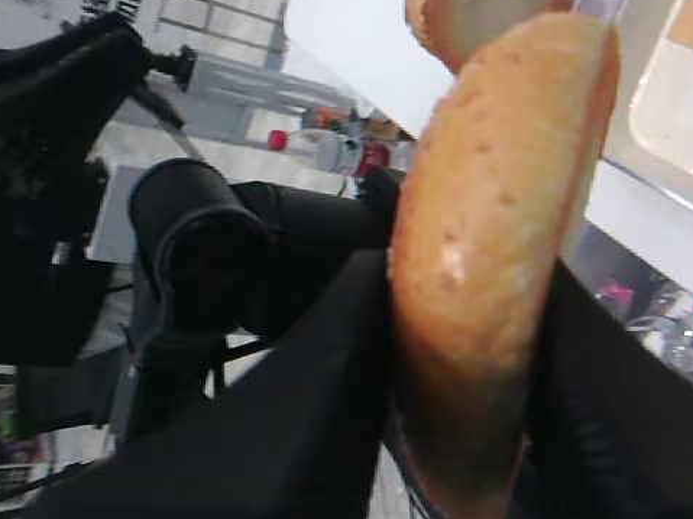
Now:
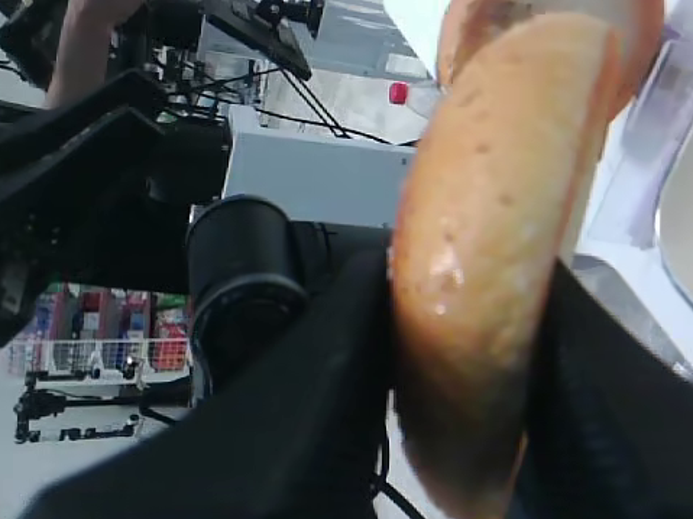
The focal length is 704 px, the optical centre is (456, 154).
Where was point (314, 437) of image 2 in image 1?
on the gripper
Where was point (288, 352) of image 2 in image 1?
on the gripper
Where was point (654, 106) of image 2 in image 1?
hidden
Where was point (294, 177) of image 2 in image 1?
hidden
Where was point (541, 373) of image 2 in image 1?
on the gripper
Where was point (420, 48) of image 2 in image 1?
[330, 60]
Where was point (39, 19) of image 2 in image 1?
out of view
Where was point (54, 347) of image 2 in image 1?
out of view
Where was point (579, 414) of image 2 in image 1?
on the gripper
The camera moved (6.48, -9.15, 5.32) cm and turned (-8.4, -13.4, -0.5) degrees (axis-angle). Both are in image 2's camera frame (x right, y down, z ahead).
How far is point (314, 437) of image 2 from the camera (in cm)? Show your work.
In image 1: it moves with the camera, so can't triangulate
Estimated depth ≈ 6.6 cm
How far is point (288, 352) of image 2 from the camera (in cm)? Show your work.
In image 1: it moves with the camera, so can't triangulate
Estimated depth ≈ 8.5 cm
